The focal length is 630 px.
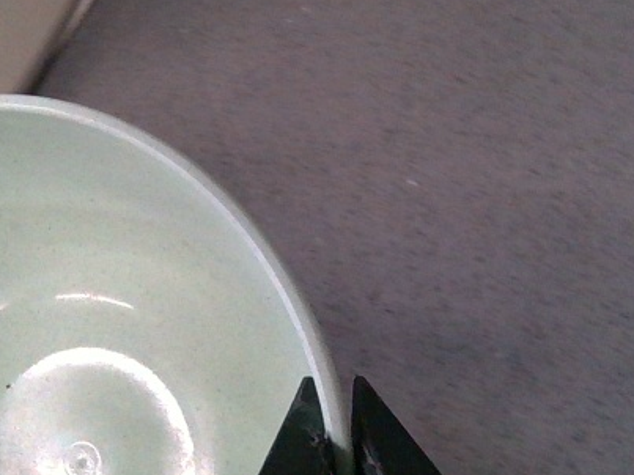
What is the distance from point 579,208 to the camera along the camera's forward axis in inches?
12.37

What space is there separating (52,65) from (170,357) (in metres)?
0.339

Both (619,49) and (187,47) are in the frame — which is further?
(187,47)

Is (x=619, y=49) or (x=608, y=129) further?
(x=619, y=49)

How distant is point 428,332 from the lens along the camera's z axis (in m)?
0.289

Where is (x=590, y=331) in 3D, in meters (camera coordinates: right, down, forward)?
(0.119, 0.041, 0.282)

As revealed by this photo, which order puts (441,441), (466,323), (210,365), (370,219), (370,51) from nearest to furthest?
(210,365)
(441,441)
(466,323)
(370,219)
(370,51)

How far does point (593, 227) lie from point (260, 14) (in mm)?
244

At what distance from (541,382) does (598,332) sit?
1.38 inches

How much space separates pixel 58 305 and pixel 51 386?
0.020m

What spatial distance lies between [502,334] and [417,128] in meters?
0.125

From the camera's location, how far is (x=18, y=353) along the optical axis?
0.146 m

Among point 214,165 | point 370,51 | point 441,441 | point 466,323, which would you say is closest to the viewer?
point 441,441

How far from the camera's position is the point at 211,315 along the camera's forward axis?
134mm

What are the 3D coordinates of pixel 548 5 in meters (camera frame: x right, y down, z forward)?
(0.137, -0.138, 0.386)

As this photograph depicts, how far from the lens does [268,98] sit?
0.375 metres

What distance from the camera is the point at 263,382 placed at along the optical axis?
129mm

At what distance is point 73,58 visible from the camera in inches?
16.26

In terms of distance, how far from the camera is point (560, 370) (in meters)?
0.274

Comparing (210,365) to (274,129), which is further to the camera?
(274,129)

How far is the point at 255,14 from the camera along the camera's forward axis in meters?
0.414

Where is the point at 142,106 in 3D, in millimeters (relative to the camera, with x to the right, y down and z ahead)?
(-108, -81, 383)

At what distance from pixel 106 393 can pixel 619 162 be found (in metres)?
0.280
